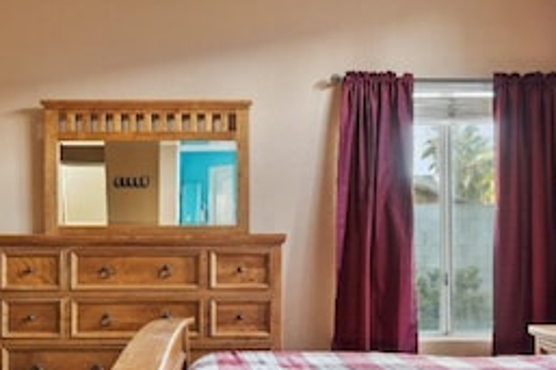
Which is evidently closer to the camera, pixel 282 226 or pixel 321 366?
pixel 321 366

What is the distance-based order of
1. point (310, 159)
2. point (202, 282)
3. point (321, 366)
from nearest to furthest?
point (321, 366) < point (202, 282) < point (310, 159)

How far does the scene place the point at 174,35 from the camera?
12.6 ft

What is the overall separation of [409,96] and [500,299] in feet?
4.09

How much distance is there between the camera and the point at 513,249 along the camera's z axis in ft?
12.4

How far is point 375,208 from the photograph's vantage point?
146 inches

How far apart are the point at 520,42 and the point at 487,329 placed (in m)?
1.67

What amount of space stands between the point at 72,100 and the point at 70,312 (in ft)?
3.98

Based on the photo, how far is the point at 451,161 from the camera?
3.97 metres

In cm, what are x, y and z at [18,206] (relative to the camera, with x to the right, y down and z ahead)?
(-150, 13, 368)

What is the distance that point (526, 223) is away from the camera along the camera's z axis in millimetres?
3818

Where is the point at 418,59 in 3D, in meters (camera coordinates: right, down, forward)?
(0.79, -0.71, 3.94)

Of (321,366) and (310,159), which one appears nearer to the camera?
(321,366)

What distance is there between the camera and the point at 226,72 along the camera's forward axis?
12.6ft

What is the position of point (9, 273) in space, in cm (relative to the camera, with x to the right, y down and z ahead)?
(-133, 44, 314)

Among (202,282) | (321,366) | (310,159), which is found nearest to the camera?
(321,366)

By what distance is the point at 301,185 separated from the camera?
12.6ft

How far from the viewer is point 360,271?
3695 millimetres

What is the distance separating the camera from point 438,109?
3.95m

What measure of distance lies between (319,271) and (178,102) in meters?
1.25

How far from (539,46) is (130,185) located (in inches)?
97.3

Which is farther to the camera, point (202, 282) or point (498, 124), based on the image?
point (498, 124)

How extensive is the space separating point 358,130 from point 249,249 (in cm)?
97
